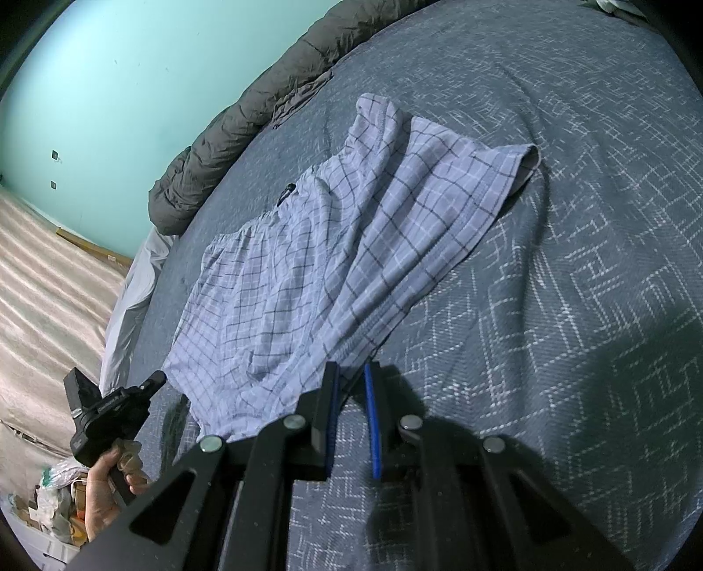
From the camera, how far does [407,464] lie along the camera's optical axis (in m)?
0.067

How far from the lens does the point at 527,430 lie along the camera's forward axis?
0.219 ft

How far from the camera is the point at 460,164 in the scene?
12.5 cm

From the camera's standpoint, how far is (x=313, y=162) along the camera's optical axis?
273 mm

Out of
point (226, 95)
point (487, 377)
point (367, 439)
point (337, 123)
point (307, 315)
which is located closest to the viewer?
point (487, 377)

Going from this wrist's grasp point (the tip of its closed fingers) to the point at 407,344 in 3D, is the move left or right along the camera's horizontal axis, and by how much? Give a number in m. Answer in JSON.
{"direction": "right", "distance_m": 0.024}

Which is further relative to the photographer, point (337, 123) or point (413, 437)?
point (337, 123)

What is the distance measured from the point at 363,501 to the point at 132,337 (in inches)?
47.34

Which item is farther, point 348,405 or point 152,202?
point 152,202

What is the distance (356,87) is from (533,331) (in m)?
0.433

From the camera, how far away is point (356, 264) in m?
0.143

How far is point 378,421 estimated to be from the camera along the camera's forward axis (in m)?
0.084

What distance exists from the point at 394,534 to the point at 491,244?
12.7 cm

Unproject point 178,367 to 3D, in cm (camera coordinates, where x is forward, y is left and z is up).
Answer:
(28.8, 21.5, -7.5)

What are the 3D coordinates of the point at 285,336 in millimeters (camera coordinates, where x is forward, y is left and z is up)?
(173, 42, -18)

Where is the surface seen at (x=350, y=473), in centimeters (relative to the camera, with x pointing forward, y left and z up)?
(10.6, 0.0, -7.3)

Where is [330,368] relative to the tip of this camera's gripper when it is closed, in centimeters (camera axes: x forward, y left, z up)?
(-1.2, 1.0, 1.0)

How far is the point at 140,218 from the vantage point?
1291mm

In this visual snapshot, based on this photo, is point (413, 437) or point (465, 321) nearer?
point (413, 437)

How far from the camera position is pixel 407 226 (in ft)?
0.443

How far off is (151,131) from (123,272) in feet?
3.605

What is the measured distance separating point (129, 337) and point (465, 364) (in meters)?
1.237

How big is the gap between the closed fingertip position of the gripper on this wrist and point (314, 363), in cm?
2.2

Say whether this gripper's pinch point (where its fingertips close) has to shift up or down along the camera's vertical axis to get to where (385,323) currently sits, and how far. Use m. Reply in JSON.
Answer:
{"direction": "up", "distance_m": 0.029}

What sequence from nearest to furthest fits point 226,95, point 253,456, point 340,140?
1. point 253,456
2. point 340,140
3. point 226,95

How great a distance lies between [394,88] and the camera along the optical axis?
23.2 cm

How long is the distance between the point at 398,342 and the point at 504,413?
0.194 ft
